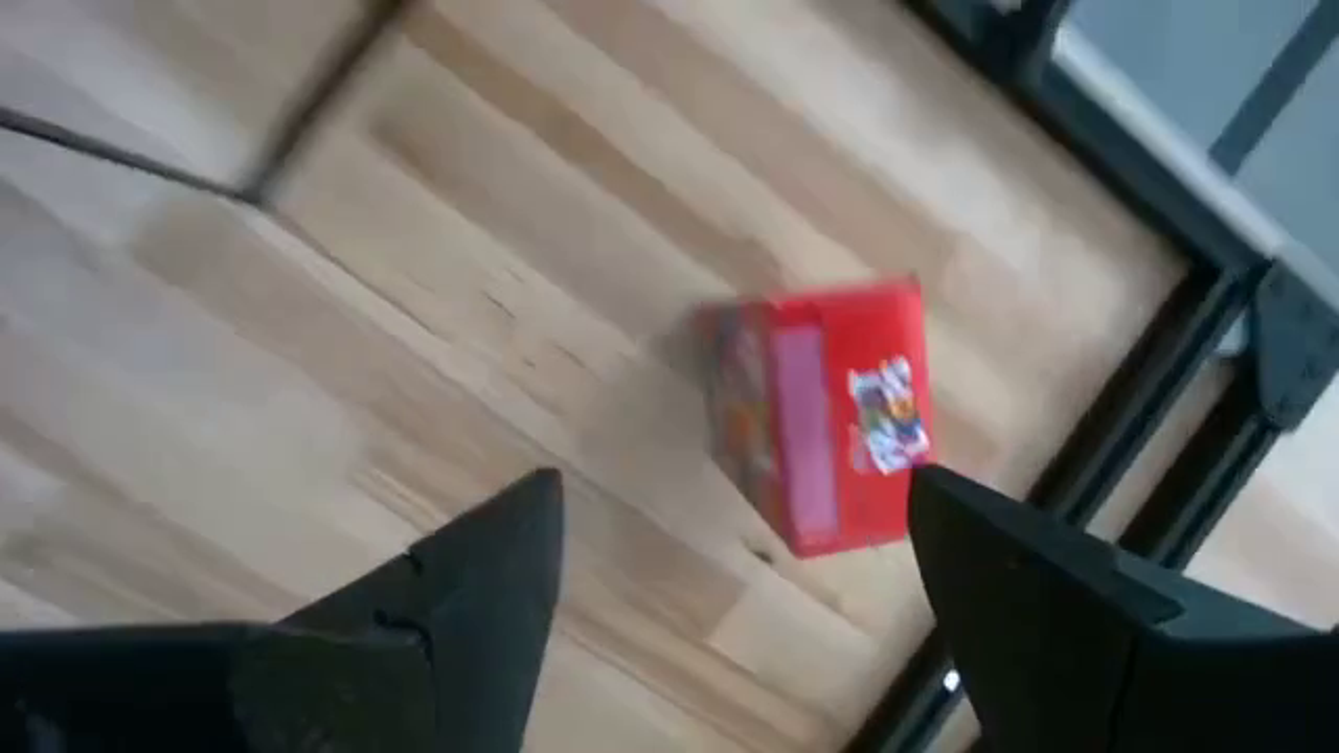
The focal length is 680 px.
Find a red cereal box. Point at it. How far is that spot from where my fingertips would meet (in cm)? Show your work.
Where the fingertips would meet: pixel (749, 492), depth: about 10.9 cm
Red cereal box: pixel (816, 375), depth: about 17.7 cm
Ahead = object depth - fingertip depth = 17.7 - 10.9 = 6.8 cm
Right of the fingertips: about 2.4 cm
Down from the fingertips: about -1.9 cm
Distance = sqrt(ahead^2 + right^2 + down^2) = sqrt(6.8^2 + 2.4^2 + (-1.9)^2) = 7.5 cm
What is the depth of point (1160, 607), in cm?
6.1
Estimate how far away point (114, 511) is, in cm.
26.9
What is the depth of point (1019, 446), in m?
0.32
